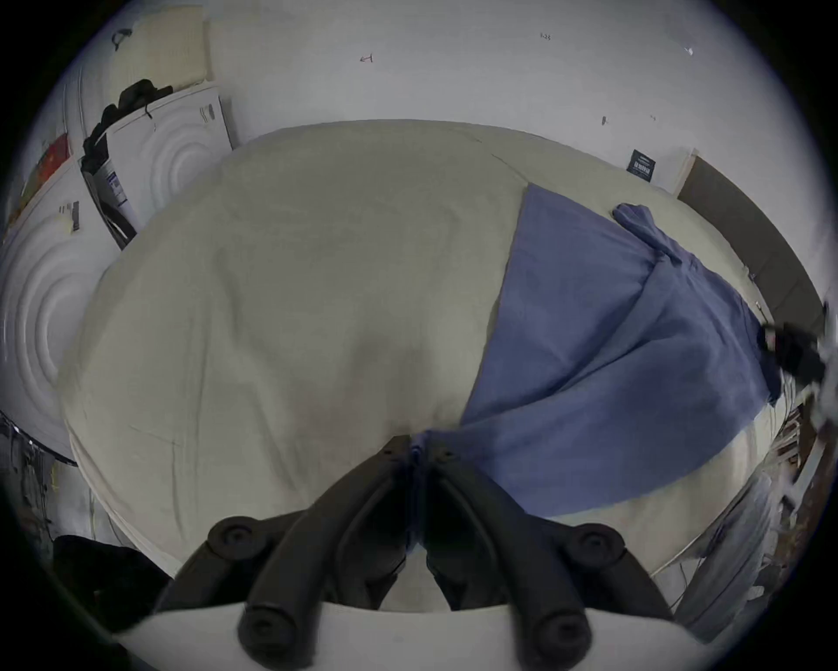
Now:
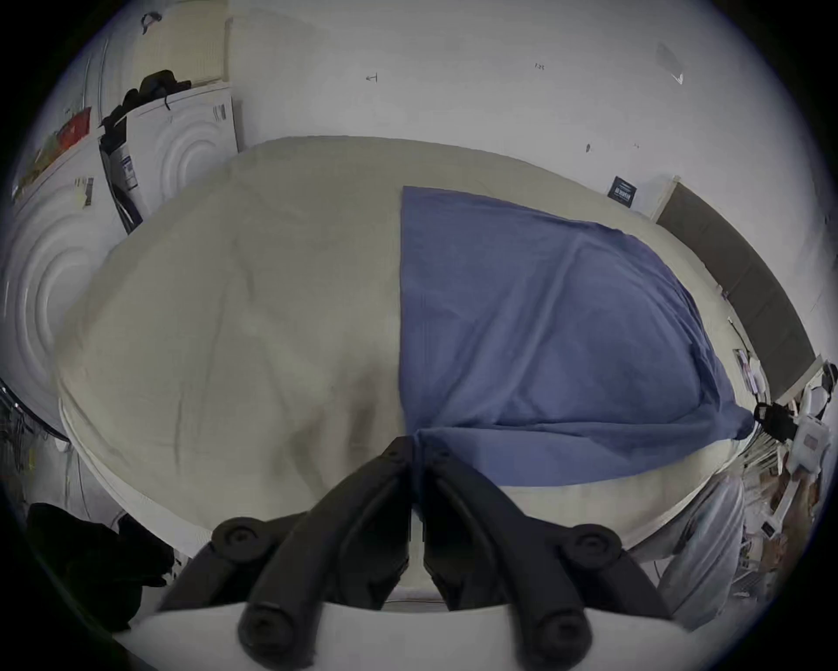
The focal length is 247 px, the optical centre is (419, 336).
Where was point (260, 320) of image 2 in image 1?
[247, 361]
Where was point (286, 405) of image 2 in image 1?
[288, 477]
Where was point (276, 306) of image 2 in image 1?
[265, 341]
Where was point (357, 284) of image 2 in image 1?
[363, 303]
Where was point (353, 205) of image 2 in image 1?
[354, 196]
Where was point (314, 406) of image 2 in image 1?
[321, 480]
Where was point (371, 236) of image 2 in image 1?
[377, 234]
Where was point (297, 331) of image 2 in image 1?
[291, 376]
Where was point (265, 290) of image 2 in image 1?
[252, 319]
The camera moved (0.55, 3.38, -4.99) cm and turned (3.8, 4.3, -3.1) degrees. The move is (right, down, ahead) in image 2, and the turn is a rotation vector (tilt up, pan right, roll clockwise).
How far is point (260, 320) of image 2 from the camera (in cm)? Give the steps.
In image 1: (247, 361)
Lens distortion: too large to triangulate
Depth by eye ≈ 18.3 cm
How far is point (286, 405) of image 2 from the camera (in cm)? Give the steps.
In image 1: (288, 477)
Lens distortion: too large to triangulate
Depth by eye ≈ 14.8 cm
